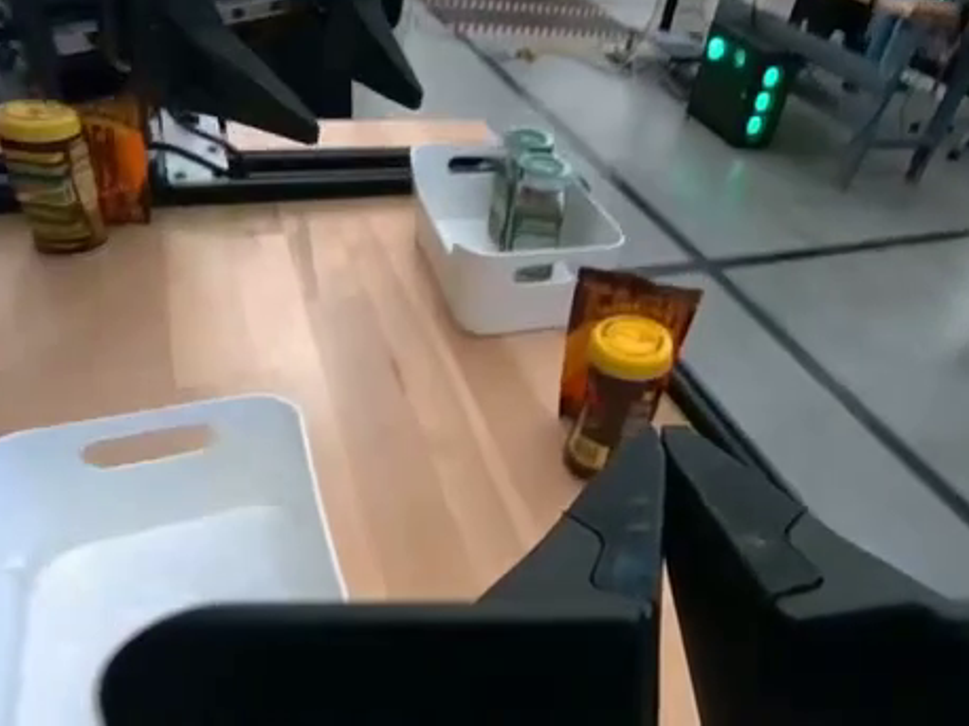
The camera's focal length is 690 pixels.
Hey, is the packet at (614, 293) within 0.5 meters of your fingertips right now?
Options: No | Yes
Yes

